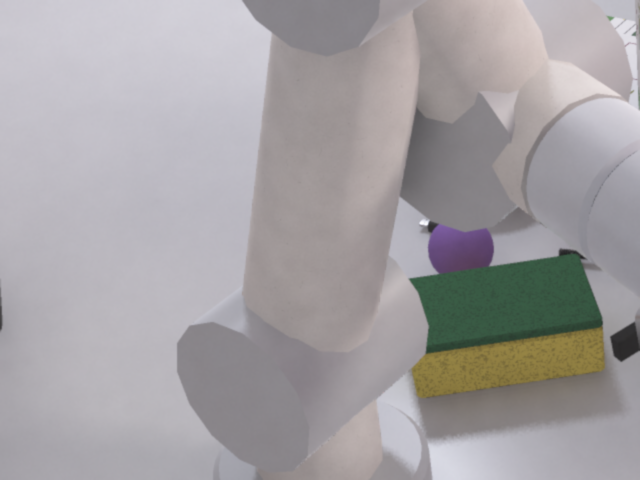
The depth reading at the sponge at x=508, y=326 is 1.10m.
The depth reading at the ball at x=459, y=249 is 1.19m.
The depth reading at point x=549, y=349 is 1.11m.
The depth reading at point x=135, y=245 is 1.30m.
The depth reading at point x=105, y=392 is 1.16m.
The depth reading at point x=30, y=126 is 1.47m.
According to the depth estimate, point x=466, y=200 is 0.90m from the camera.
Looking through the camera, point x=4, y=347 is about 1.22m away.
